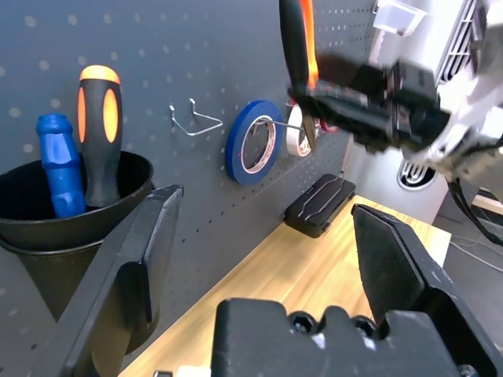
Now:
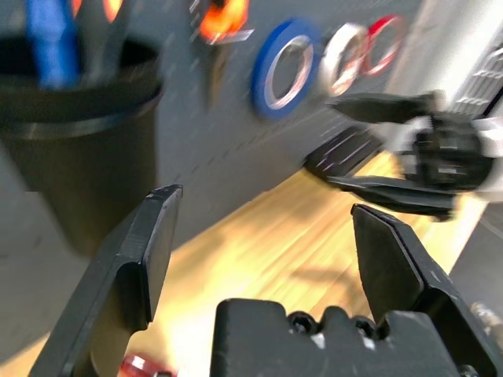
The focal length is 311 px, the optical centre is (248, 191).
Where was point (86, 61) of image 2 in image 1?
[90, 176]
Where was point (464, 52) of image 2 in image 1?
hidden
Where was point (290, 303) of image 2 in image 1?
hidden
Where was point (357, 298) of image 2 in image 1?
hidden
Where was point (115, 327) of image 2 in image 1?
on the gripper
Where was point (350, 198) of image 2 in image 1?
[330, 246]
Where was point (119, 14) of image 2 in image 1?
[115, 138]
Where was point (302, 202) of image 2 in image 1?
[287, 255]
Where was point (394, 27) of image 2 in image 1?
hidden
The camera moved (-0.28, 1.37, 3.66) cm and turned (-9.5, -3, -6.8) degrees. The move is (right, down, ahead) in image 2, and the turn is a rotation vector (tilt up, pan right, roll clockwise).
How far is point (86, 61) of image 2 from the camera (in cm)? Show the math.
In image 1: (90, 176)
Lens distortion: small
With the camera's turn undone = (90, 176) rotated by (9.5, 3, 6.8) degrees = (112, 107)
Shift in y = 107 - 61 = 46 px
Pixels from centre = 107 - 191 = -84 px
Depth = (focal length * move down - pixels from centre * move ahead) / shift = (311 * 1.37 - (-84) * 3.66) / 46 = (426.07 - (-307.44)) / 46 = 733.51 / 46 = 15.9 cm
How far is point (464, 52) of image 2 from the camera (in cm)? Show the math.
In image 1: hidden, so can't triangulate
Depth ≈ 78.2 cm
